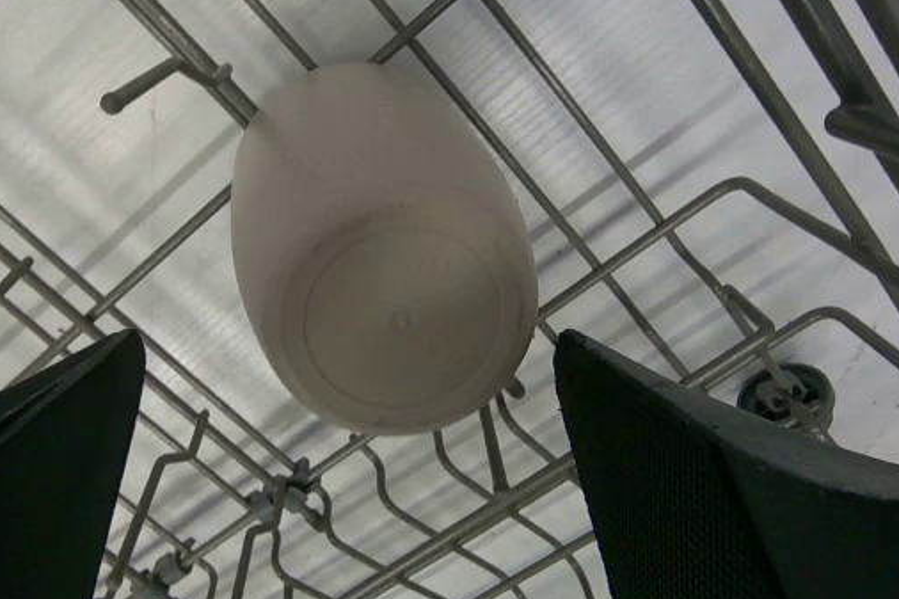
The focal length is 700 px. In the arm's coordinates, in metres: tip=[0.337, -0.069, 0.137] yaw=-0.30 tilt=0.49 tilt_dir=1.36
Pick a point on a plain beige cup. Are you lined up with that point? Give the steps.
Plain beige cup: at (384, 258)
Spot straight below the gripper: (343, 331)
Offset right in the image ≈ 0.008 m
Offset up in the image ≈ 0.024 m
Image right, in the arm's axes = (cos(yaw), sin(yaw)) = (cos(-0.30), sin(-0.30)) = (0.955, -0.296)
Image up, in the arm's axes = (-sin(yaw), cos(yaw)) = (0.296, 0.955)
Move = offset right × image right + offset up × image up = 0.008 × (0.955, -0.296) + 0.024 × (0.296, 0.955) = (0.015, 0.021) m
New position = tip + move = (0.337, -0.069) + (0.015, 0.021) = (0.352, -0.048) m
Distance to move = √(0.015² + 0.021²) = 0.026 m
Lined up (within 0.02 m)? 0.026 ≥ 0.02, so no
